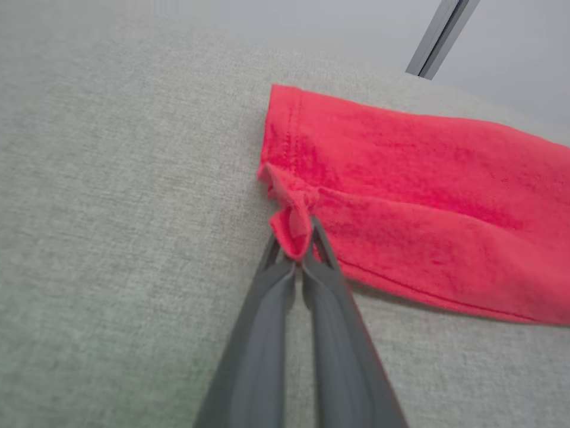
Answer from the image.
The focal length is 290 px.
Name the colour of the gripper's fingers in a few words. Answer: Dark grey
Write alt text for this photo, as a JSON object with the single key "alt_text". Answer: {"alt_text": "A gripper pinching the corner of a folded red cloth on a pale grey surface"}
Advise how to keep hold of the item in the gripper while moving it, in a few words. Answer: Keep the jaws closed and lift slowly.
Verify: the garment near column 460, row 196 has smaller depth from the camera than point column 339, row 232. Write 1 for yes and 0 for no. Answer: 0
